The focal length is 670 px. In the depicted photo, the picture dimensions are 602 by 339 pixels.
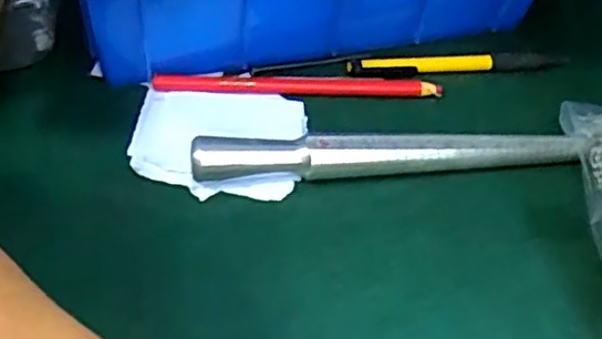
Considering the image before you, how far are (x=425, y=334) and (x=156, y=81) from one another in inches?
7.69

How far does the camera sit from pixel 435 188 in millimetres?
357

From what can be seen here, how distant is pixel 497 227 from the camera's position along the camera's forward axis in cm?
34.9

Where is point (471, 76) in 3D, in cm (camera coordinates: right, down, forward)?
(10.3, -5.6, 40.8)

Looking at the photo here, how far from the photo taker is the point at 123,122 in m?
0.362

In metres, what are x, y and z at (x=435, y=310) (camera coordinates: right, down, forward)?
(0.063, 0.067, 0.320)

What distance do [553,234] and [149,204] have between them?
0.679 feet

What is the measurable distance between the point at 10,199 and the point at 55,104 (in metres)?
0.067

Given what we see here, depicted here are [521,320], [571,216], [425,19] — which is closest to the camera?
[521,320]

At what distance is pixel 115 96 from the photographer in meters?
0.374

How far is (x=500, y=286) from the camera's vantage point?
33.1 cm

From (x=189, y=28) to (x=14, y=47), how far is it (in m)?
0.107

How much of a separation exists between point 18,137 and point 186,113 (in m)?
0.090

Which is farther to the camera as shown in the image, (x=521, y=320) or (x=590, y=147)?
(x=590, y=147)

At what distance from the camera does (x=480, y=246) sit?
0.343 metres

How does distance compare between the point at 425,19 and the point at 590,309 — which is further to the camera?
the point at 425,19

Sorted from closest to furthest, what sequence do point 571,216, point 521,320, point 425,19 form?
point 521,320 → point 571,216 → point 425,19

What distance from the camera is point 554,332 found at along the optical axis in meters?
0.319

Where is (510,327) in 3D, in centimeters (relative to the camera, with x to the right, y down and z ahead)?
(9.8, 7.4, 31.9)

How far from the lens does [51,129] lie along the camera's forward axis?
1.177 ft

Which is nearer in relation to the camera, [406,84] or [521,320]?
[521,320]

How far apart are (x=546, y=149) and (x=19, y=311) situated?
274 mm

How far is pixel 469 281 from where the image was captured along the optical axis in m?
0.332
